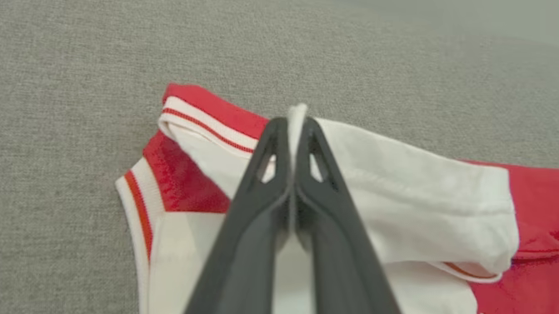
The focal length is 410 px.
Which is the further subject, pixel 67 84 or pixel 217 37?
pixel 217 37

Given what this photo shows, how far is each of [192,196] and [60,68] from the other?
0.338 feet

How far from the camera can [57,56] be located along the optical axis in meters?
0.21

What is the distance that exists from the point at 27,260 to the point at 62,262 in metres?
0.01

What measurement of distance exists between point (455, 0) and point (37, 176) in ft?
2.73

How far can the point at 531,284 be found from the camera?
0.692 ft

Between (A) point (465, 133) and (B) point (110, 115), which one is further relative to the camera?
(A) point (465, 133)

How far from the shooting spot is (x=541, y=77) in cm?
39.6

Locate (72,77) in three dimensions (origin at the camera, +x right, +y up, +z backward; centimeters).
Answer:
(-10.5, 4.0, -20.2)

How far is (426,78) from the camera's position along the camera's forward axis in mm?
312

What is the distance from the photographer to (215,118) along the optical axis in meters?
0.18

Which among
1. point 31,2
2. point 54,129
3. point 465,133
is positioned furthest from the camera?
point 465,133

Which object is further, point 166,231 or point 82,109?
point 82,109

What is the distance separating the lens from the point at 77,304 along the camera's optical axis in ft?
0.48

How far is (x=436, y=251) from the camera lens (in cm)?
17.1

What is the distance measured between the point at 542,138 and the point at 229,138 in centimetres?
26.4

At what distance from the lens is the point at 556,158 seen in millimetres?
298

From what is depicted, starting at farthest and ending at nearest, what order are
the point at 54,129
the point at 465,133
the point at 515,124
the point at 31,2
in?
the point at 515,124, the point at 465,133, the point at 31,2, the point at 54,129

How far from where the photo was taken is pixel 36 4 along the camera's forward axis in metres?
0.23

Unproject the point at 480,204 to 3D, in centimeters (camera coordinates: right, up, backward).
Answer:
(8.5, -2.0, -17.3)

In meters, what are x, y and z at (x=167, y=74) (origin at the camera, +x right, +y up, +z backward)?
(-0.062, 0.047, -0.223)

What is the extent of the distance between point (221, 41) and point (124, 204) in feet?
0.44

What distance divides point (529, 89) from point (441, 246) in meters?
0.27
